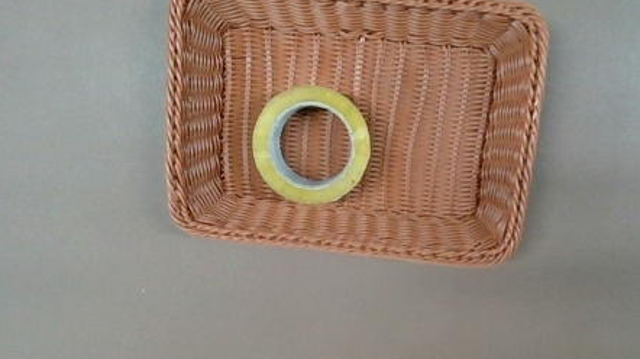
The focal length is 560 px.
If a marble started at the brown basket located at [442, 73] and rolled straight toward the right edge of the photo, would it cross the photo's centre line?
No.
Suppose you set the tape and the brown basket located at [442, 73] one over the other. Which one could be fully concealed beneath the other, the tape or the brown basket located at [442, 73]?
The tape.
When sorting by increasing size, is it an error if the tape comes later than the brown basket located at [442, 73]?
Yes.
